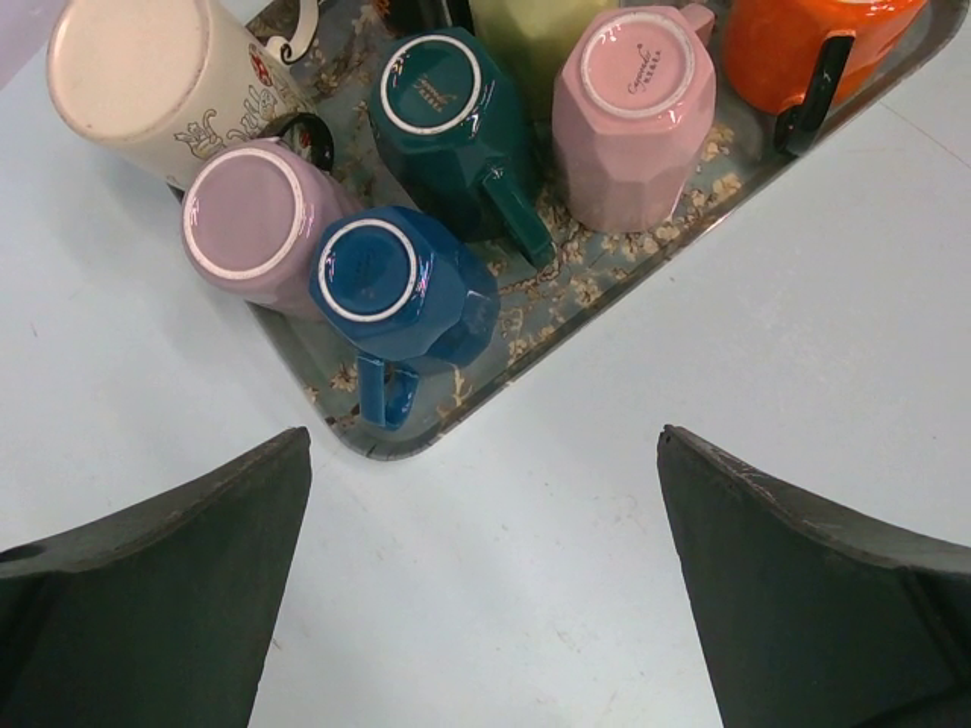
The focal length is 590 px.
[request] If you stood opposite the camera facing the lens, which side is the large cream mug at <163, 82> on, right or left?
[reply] right
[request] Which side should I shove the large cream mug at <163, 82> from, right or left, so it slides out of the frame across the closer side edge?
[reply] right
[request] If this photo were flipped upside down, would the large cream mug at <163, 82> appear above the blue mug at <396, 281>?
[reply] no
